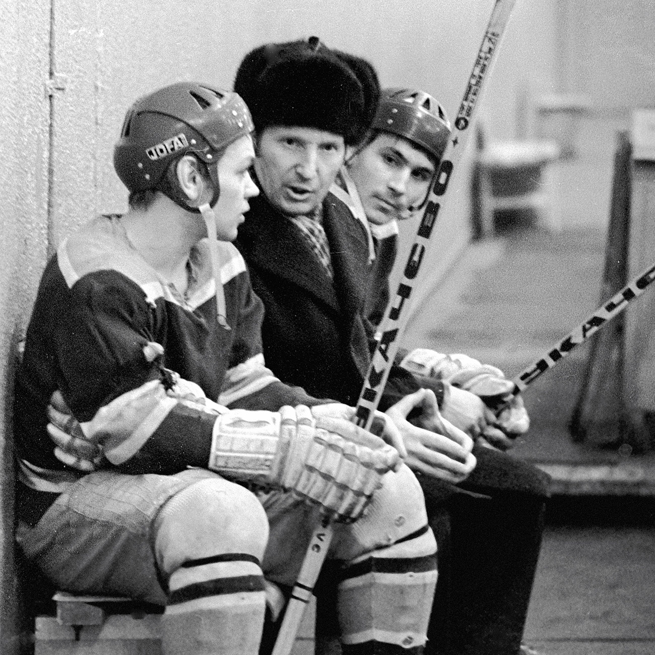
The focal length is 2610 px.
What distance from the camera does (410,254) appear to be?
4578 mm

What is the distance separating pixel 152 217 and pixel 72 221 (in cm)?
83

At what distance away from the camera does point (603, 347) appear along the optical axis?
403 inches

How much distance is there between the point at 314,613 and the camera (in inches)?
273

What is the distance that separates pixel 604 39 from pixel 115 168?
66.6ft

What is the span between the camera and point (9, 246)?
4.61 metres

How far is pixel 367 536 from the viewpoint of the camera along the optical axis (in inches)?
174

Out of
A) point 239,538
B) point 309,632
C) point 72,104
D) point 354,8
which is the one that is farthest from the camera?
point 354,8

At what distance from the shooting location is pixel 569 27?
78.0 ft

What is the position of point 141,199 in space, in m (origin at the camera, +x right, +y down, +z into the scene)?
(-0.32, -0.22, 4.50)

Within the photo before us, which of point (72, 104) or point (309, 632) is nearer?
point (72, 104)

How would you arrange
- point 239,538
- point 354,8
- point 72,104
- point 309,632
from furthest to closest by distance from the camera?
point 354,8
point 309,632
point 72,104
point 239,538

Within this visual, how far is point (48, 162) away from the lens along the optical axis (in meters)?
4.99

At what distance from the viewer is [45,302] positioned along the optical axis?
4.28 meters

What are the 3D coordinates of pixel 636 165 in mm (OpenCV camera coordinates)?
(1166, -611, 9852)

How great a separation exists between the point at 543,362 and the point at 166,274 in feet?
4.26

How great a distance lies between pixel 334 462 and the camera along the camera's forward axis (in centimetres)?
416

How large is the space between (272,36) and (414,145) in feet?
7.07

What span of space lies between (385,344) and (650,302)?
5.65 meters

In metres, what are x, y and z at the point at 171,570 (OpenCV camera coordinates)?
(-0.24, 0.37, 4.02)

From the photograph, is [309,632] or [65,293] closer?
[65,293]

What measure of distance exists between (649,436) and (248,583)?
244 inches

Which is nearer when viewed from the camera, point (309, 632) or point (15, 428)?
point (15, 428)
